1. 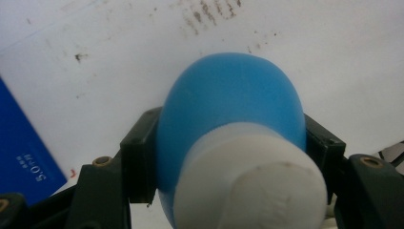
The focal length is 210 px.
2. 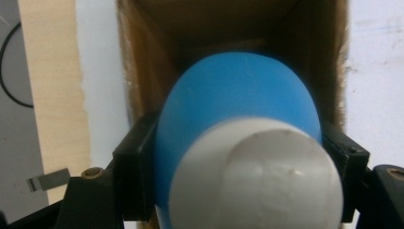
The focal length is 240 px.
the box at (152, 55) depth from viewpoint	146 mm
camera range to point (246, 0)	134 mm
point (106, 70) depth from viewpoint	289 mm
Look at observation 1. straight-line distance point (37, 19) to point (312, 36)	289 mm
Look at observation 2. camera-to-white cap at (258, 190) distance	55 mm
